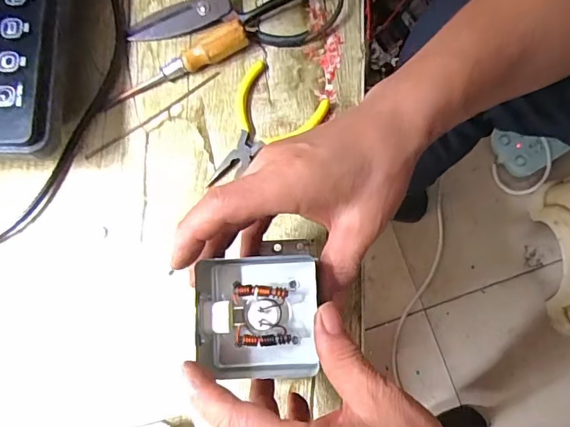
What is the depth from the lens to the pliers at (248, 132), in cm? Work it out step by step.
Opposite edges: (208, 185), (328, 98)
Actual size across the line of sight ≈ 13.0 cm
Size in pixels = √((328 - 208)² + (185 - 98)²) = 148 px
Focal length ≈ 450 px
Distance = focal length × actual size / size in pixels = 450 × 13.0 / 148 = 39.5 cm
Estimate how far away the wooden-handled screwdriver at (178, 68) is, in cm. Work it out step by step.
Opposite edges: (106, 107), (247, 31)
Actual size across the line of sight ≈ 14.3 cm
Size in pixels = √((247 - 106)² + (107 - 31)²) = 160 px
Distance = focal length × actual size / size in pixels = 450 × 14.3 / 160 = 40.2 cm
